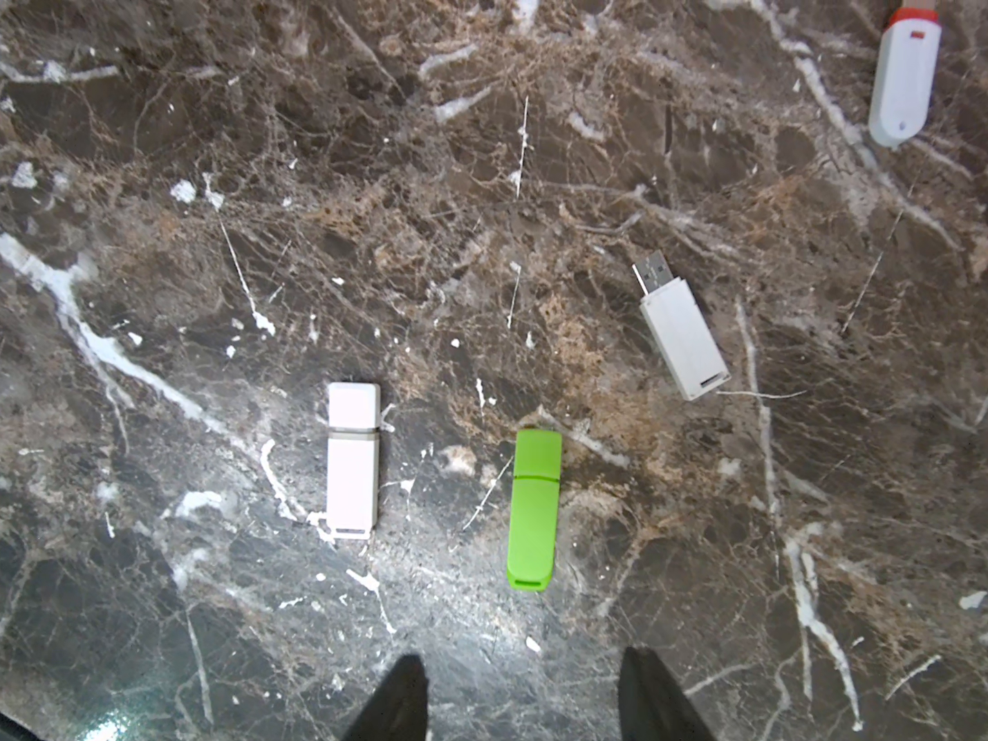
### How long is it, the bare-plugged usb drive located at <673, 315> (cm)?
5.3

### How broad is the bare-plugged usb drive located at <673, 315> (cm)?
1.9

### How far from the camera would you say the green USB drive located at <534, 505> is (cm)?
18.1

